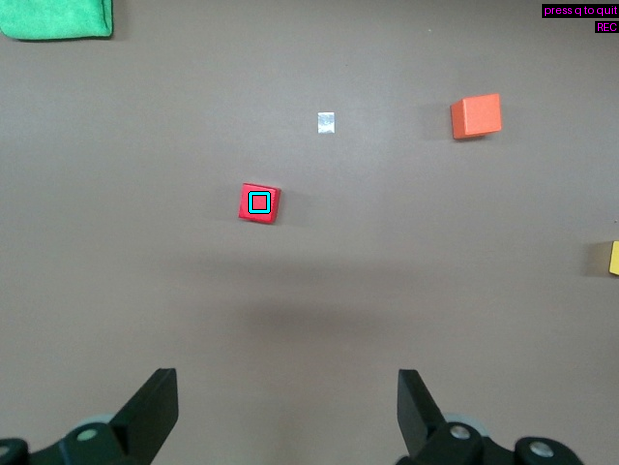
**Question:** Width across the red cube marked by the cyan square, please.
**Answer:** around 5.4 centimetres

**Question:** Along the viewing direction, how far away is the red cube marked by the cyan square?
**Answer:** around 52.6 centimetres

